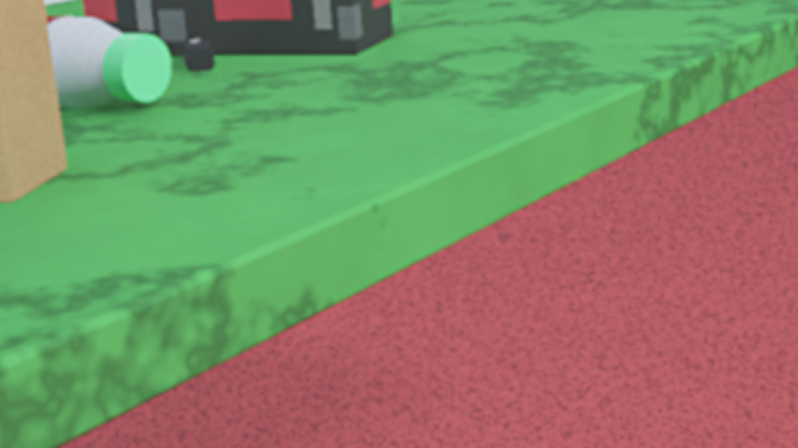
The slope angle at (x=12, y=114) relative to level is 89 degrees.
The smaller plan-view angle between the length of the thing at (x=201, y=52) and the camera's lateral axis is 78 degrees.
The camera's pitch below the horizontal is 17 degrees.
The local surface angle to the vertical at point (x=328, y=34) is 0 degrees.
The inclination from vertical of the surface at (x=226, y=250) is 88 degrees.
